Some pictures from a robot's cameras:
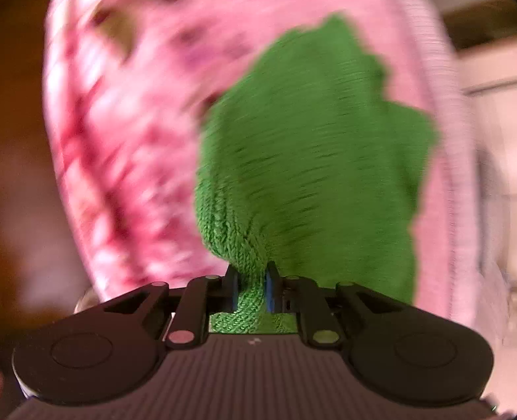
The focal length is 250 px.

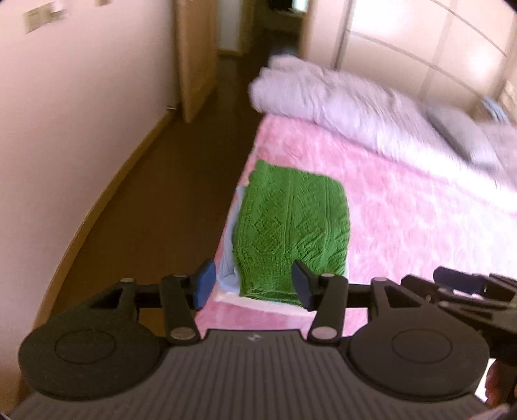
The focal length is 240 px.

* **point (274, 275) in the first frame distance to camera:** 12 centimetres
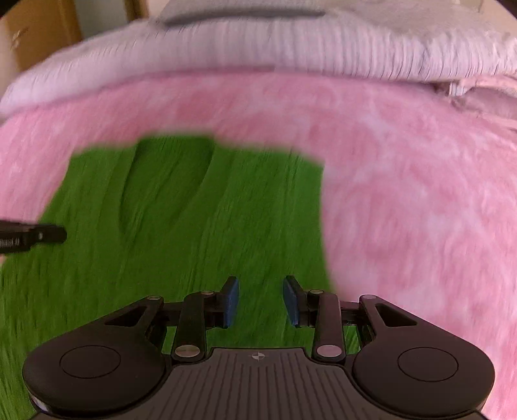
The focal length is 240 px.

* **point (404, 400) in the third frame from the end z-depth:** 3 centimetres
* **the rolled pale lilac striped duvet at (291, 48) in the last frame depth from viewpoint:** 34 centimetres
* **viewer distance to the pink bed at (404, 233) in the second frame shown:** 58 centimetres
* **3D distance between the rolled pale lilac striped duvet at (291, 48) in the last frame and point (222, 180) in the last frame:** 31 centimetres
